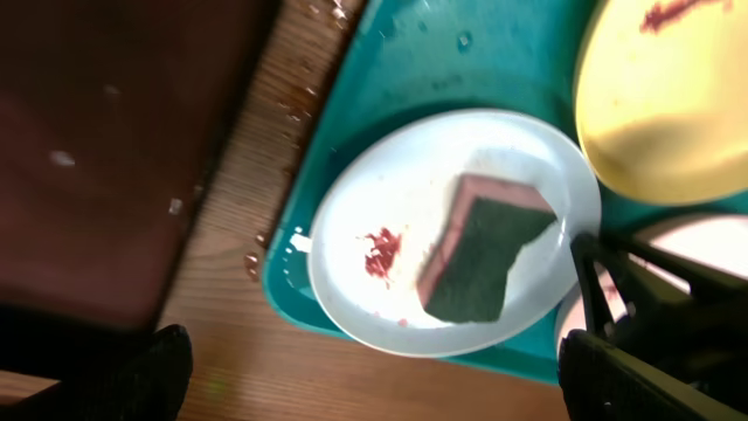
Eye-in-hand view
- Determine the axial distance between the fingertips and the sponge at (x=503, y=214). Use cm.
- I'd say 12.5 cm.
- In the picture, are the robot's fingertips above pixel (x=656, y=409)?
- Yes.
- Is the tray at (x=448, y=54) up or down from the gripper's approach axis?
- In the tool frame, pointing straight at the tray at (x=448, y=54) requires the gripper to move up.
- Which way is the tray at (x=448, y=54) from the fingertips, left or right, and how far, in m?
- Roughly 0.039 m to the right for the tray at (x=448, y=54).
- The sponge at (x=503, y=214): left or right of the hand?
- I'd say right.
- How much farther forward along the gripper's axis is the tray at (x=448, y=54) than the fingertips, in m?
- About 0.144 m.
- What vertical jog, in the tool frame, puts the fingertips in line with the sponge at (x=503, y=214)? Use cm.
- In the gripper's frame, the vertical correction needed to align with the sponge at (x=503, y=214) is 2.5 cm down.
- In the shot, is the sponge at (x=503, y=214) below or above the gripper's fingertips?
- The sponge at (x=503, y=214) appears above the gripper's fingertips in the shot.
